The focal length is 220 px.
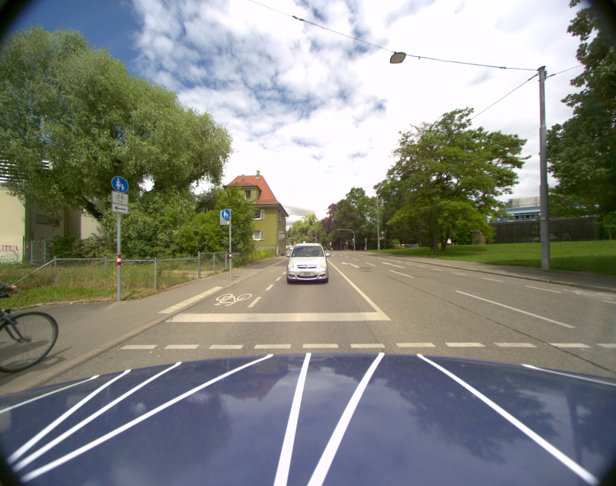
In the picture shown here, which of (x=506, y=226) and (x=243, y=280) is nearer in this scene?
(x=243, y=280)

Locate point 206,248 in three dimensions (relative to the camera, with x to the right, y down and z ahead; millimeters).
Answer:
(-7063, 176, 14829)

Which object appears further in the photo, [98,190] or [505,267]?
[98,190]

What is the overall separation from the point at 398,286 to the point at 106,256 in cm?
1938

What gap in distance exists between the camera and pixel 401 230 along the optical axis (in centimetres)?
5307

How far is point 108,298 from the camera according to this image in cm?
619

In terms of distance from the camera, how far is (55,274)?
7038mm

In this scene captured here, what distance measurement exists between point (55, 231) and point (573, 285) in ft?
122

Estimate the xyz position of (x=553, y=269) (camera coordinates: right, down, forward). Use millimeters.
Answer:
(12787, 1263, 11307)

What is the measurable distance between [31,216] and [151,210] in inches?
488

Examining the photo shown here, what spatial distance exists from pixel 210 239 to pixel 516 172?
31.8m

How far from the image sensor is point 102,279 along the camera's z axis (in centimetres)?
688

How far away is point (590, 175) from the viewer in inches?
301

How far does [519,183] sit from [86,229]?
1838 inches

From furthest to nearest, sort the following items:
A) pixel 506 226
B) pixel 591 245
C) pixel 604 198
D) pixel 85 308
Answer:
pixel 506 226 → pixel 591 245 → pixel 604 198 → pixel 85 308

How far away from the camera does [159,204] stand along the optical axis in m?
16.4

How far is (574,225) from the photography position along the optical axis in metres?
36.4

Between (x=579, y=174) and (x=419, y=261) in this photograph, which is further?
(x=419, y=261)

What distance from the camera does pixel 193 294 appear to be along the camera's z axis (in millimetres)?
7244

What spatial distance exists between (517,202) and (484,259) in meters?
82.0

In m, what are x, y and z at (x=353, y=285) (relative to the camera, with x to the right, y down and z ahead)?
(1.73, 1.54, 8.42)

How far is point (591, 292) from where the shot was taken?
6.93 m

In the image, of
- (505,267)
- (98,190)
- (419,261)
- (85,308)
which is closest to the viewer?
(85,308)
